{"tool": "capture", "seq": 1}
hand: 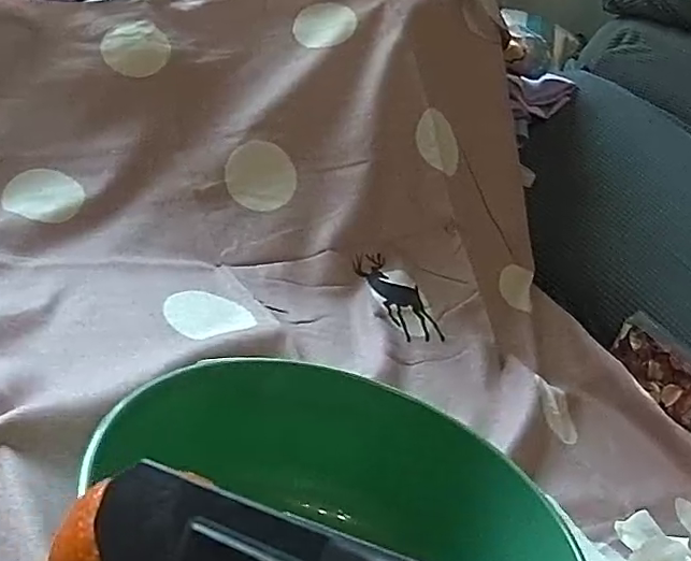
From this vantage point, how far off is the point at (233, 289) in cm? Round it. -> 51 cm
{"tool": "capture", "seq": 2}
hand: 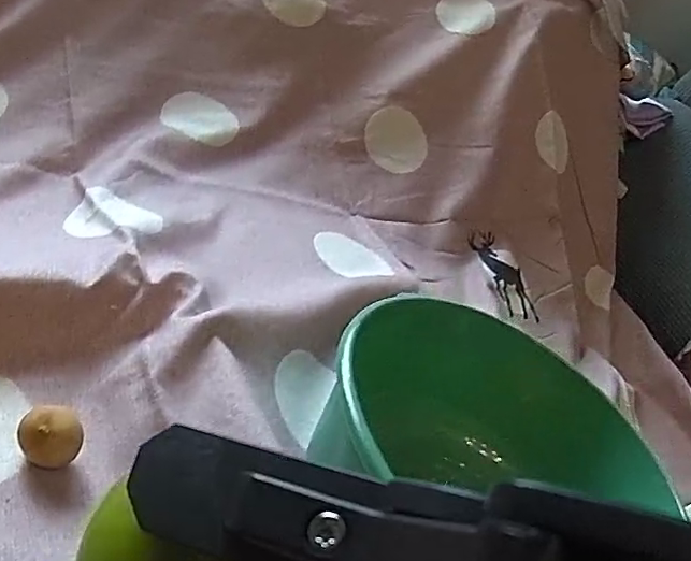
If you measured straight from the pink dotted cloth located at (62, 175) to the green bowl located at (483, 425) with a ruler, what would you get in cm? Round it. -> 31 cm
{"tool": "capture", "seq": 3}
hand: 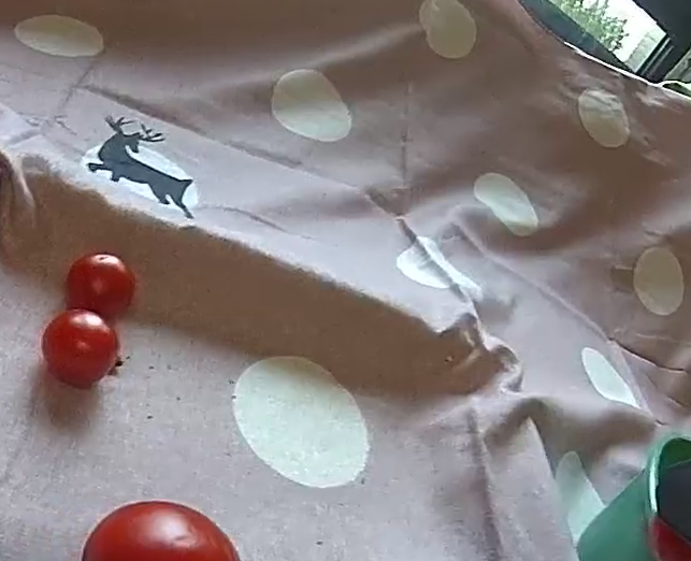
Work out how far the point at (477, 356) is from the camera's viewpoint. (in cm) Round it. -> 34 cm
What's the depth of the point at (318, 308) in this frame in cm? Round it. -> 31 cm
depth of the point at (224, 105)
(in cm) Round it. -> 45 cm
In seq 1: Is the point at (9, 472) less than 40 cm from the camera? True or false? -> true
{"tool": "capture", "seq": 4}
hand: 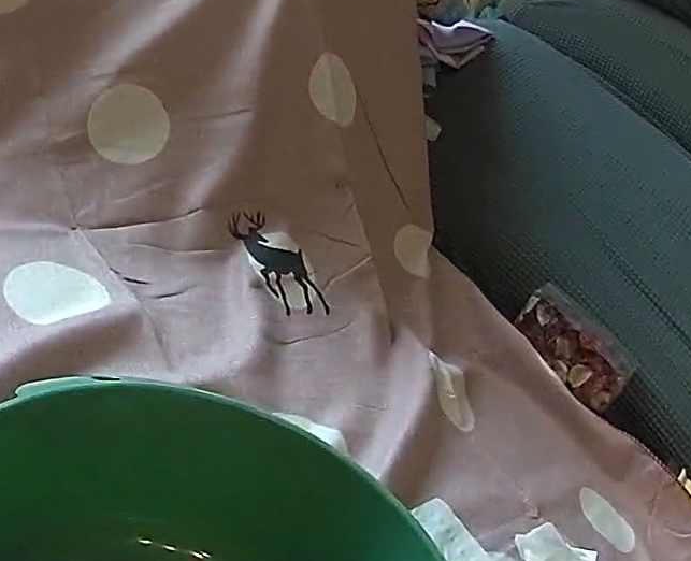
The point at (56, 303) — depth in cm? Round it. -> 36 cm
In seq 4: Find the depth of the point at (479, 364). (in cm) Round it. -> 61 cm
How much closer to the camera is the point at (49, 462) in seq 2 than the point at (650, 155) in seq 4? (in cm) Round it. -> 49 cm
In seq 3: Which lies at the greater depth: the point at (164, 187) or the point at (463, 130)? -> the point at (463, 130)
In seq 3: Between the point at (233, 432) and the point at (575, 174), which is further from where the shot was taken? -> the point at (575, 174)
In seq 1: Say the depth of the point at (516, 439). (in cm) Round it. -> 44 cm
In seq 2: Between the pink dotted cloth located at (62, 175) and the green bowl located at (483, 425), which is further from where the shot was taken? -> the pink dotted cloth
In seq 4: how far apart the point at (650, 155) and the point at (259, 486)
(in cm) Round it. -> 66 cm
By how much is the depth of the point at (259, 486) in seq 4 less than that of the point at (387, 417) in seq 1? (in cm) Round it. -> 6 cm
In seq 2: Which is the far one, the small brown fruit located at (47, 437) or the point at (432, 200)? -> the point at (432, 200)
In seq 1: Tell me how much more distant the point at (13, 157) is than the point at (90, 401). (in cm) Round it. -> 19 cm
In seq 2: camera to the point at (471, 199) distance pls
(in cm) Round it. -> 65 cm
